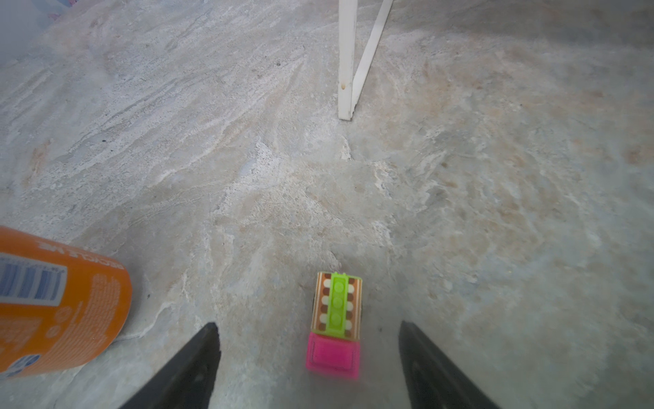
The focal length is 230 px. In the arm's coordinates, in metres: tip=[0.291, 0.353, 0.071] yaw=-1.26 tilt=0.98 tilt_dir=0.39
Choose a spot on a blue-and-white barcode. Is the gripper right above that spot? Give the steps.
Blue-and-white barcode: pixel (46, 283)
Going straight down, the gripper lands at: (314, 336)
Offset right in the picture: about -0.125 m
Offset up in the picture: about 0.022 m
Picture right, in the arm's axes = (cos(yaw), sin(yaw)) = (cos(-1.26), sin(-1.26)) = (0.306, -0.952)
Picture up, in the arm's axes = (-sin(yaw), cos(yaw)) = (0.952, 0.306)
Move = offset right * picture right + offset up * picture up = -0.125 * (0.306, -0.952) + 0.022 * (0.952, 0.306) = (-0.017, 0.126) m
New position = tip + move = (0.291, 0.353) + (-0.017, 0.126) = (0.274, 0.479) m
Distance to move = sqrt((-0.017)^2 + 0.126^2) = 0.127 m
Lined up (within 0.02 m)? 0.127 >= 0.02, so no
